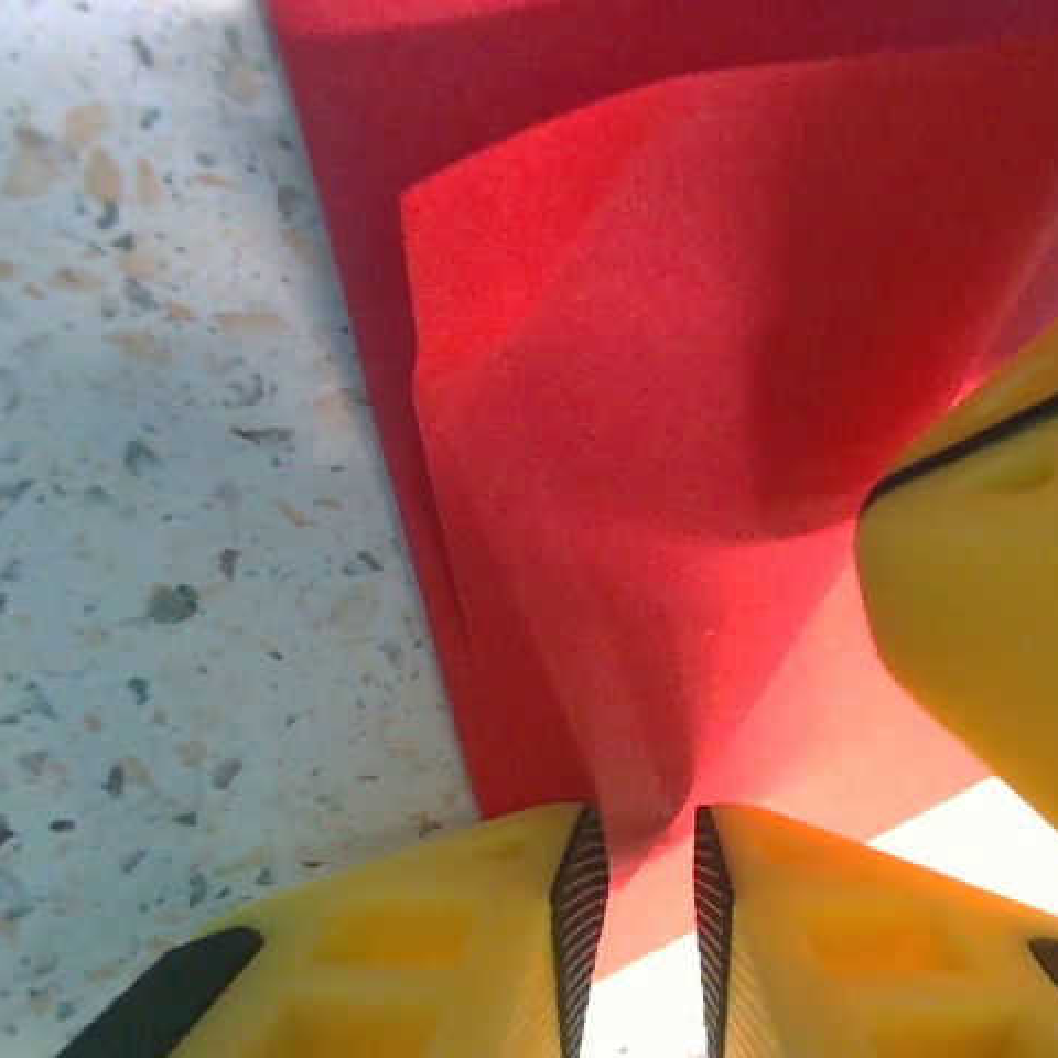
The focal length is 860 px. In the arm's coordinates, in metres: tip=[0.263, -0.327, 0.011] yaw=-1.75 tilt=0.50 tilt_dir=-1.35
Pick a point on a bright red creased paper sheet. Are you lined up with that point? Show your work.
Bright red creased paper sheet: pixel (677, 254)
Where the gripper would land: (628, 826)
Error right in the image ≈ 0.003 m
Error up in the image ≈ 0.061 m
Image right, in the arm's axes = (cos(yaw), sin(yaw)) = (cos(-1.75), sin(-1.75)) = (-0.178, -0.984)
Image up, in the arm's axes = (-sin(yaw), cos(yaw)) = (0.984, -0.178)
Move = error right × image right + error up × image up = 0.003 × (-0.178, -0.984) + 0.061 × (0.984, -0.178) = (0.059, -0.014) m
Target = tip + move = (0.263, -0.327) + (0.059, -0.014) = (0.322, -0.341) m
Length of the move = √(0.059² + (-0.014)²) = 0.061 m
Lined up (within 0.02 m)? 0.061 ≥ 0.02, so no
